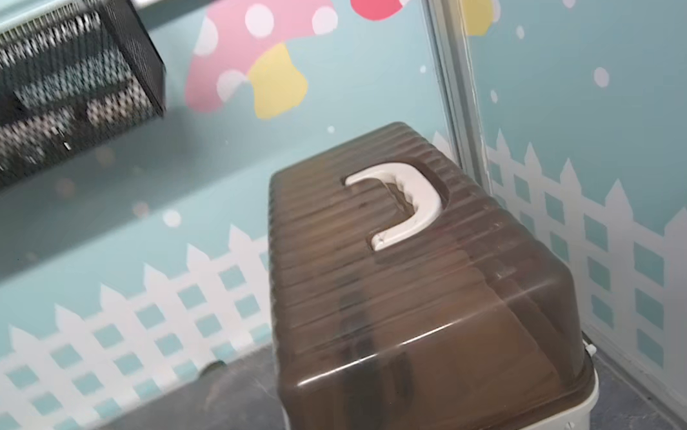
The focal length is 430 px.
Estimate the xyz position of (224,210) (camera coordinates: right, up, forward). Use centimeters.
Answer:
(-16.0, 0.5, 58.1)

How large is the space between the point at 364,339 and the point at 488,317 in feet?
0.23

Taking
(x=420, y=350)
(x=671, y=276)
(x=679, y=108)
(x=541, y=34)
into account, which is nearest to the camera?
(x=420, y=350)

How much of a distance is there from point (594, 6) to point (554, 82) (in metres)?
0.08

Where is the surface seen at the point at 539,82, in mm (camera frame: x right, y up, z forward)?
(191, 119, 427)

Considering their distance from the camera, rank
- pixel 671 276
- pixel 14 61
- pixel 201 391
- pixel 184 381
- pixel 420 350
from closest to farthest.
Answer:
pixel 420 350
pixel 671 276
pixel 14 61
pixel 201 391
pixel 184 381

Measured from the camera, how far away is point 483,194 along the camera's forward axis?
32.1 centimetres

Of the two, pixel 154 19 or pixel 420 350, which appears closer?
pixel 420 350

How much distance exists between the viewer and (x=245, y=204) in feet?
1.92

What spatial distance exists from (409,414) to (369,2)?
0.45 meters

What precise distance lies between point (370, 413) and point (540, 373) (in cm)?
10.4

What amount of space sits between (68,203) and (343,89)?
0.36 m

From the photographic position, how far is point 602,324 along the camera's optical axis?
466 millimetres

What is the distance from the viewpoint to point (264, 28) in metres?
0.52

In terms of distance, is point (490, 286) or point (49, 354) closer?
point (490, 286)

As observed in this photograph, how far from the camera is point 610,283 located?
43.0cm

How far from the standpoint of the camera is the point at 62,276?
0.55 m

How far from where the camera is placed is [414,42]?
56.6 cm

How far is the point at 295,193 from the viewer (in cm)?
43.8

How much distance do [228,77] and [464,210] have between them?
34.6 centimetres

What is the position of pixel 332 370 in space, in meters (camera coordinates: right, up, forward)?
(-0.006, -0.081, 0.237)

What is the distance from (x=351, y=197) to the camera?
39.2 centimetres

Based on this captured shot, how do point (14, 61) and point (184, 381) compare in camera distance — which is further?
point (184, 381)
